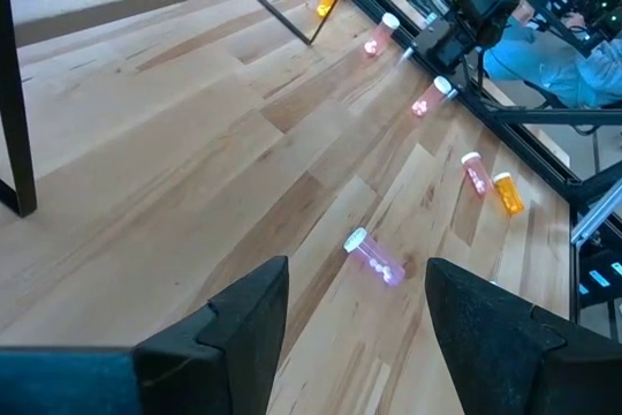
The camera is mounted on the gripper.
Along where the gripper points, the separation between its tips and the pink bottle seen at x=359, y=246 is 9.3 inches.
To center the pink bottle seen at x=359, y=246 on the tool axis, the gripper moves 0.7 inches right and 4.0 inches down.
